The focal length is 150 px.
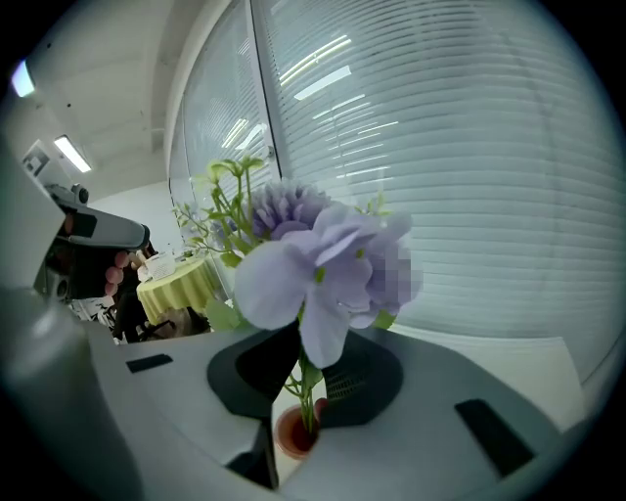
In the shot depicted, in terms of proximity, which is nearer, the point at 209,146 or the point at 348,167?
the point at 348,167

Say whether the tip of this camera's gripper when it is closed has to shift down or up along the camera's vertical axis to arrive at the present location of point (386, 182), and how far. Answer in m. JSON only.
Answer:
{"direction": "up", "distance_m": 0.164}

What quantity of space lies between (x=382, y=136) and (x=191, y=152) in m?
1.268

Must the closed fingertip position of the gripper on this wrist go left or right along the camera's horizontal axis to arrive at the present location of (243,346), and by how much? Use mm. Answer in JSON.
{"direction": "left", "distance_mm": 25}

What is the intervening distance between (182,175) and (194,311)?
1.528 metres

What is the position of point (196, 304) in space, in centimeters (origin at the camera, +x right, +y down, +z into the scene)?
(-108.0, 55.2, 112.6)

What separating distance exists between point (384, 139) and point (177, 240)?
394.0 centimetres

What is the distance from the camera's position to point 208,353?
4.8 centimetres

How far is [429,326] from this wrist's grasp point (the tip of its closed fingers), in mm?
320

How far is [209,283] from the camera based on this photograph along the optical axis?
4.406 feet

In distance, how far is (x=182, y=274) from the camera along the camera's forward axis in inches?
42.93

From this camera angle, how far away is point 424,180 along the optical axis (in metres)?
0.191

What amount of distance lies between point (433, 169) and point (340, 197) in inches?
6.96

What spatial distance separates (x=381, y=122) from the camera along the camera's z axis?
0.194 m

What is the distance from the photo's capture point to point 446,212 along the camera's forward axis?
184mm

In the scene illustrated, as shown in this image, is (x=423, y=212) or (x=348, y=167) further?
(x=348, y=167)

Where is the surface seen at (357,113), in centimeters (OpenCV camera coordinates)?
(8.4, -24.3, 20.9)

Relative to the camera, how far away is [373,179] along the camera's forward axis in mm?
243

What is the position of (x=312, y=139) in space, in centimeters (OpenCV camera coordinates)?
(0.2, -23.4, 28.4)

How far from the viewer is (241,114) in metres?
0.373

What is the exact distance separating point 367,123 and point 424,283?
12.33 inches

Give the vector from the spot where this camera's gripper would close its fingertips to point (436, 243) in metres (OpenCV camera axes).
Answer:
(0.220, -0.058, 0.101)

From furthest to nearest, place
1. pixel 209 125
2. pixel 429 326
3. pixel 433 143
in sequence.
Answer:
pixel 209 125, pixel 429 326, pixel 433 143

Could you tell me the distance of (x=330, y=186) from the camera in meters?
0.301

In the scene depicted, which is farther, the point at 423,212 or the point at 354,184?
the point at 354,184

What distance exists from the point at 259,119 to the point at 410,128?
38.5 centimetres

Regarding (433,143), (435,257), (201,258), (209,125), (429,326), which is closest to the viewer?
(433,143)
